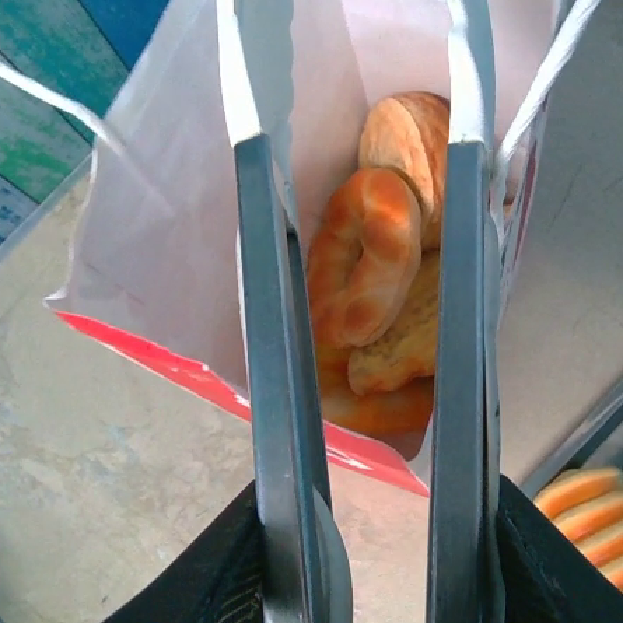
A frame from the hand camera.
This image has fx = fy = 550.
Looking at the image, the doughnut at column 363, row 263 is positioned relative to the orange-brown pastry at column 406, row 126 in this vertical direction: down.
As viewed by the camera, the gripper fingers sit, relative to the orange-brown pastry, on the left.
